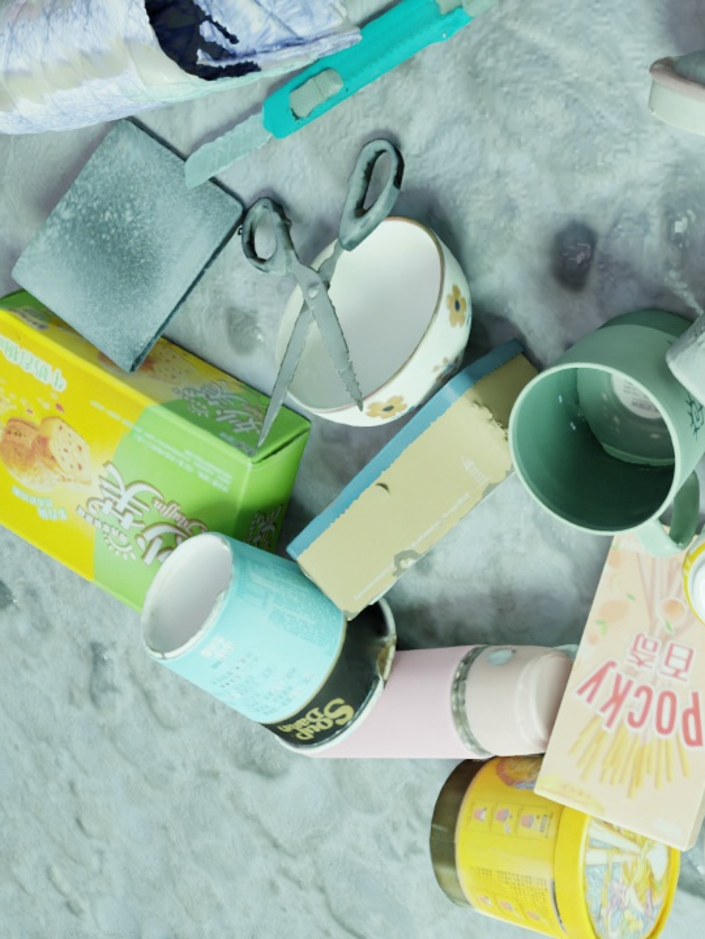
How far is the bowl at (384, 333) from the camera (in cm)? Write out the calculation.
Endpoints: (421, 224), (339, 424)
Real size ≈ 11.6 cm
Size in the image = √((421 - 339)² + (424 - 224)²) = 216 px
Focal length ≈ 1200 px
Distance = focal length · real size / size in the image = 1200 · 11.6 / 216 = 64.4 cm
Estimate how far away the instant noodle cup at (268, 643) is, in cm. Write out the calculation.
Endpoints: (150, 583), (377, 696)
Real size ≈ 14.8 cm
Size in the image = √((377 - 150)² + (696 - 583)²) = 254 px
Distance = focal length · real size / size in the image = 1200 · 14.8 / 254 = 69.9 cm
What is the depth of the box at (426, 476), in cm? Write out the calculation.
Endpoints: (317, 587), (536, 368)
Real size ≈ 17.0 cm
Size in the image = √((536 - 317)² + (587 - 368)²) = 310 px
Distance = focal length · real size / size in the image = 1200 · 17.0 / 310 = 65.8 cm
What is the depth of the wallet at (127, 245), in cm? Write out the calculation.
Endpoints: (182, 158), (64, 323)
Real size ≈ 11.9 cm
Size in the image = √((182 - 64)² + (323 - 158)²) = 203 px
Distance = focal length · real size / size in the image = 1200 · 11.9 / 203 = 70.3 cm
